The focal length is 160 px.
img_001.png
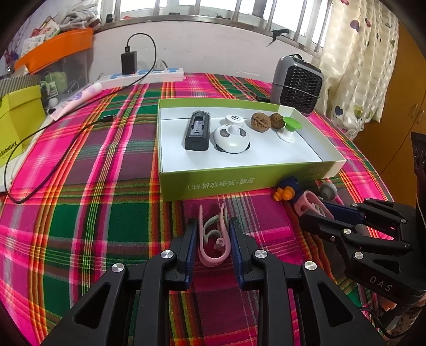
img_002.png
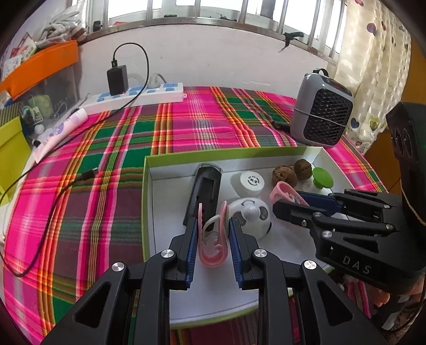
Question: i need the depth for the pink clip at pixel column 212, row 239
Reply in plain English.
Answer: The pink clip at pixel column 212, row 239 appears at a camera distance of 12.0 cm.

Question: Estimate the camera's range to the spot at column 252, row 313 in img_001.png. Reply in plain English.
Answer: The estimated depth of the spot at column 252, row 313 in img_001.png from the camera is 8.8 cm.

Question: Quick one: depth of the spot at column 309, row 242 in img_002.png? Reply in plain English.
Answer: Measured from the camera, the spot at column 309, row 242 in img_002.png is 14.2 cm away.

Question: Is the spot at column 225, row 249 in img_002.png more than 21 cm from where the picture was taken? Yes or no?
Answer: no

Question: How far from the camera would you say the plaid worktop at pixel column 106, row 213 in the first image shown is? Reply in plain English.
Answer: From the lens, the plaid worktop at pixel column 106, row 213 in the first image shown is about 12.3 cm away.

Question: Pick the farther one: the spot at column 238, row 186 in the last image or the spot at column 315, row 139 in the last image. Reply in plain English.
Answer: Given the spot at column 238, row 186 in the last image and the spot at column 315, row 139 in the last image, the farther one from the lens is the spot at column 315, row 139 in the last image.

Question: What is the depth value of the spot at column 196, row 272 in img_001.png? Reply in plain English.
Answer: Seen from the camera, the spot at column 196, row 272 in img_001.png lies at a depth of 10.6 cm.

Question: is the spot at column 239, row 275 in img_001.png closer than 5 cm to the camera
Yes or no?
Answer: no

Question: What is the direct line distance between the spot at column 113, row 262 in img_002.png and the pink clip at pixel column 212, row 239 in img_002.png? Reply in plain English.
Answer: The actual distance between the spot at column 113, row 262 in img_002.png and the pink clip at pixel column 212, row 239 in img_002.png is close to 9.2 cm.

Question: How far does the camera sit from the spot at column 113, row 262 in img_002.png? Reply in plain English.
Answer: The camera is separated from the spot at column 113, row 262 in img_002.png by 11.2 cm.

